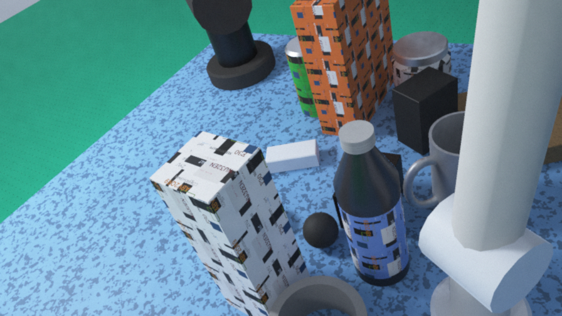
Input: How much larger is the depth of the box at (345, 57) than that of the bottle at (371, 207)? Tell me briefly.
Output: Something like 18.5 cm.
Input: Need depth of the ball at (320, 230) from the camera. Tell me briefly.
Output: The camera is 50.9 cm from the ball at (320, 230).
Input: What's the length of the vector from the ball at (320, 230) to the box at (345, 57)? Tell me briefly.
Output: I get 22.8 cm.
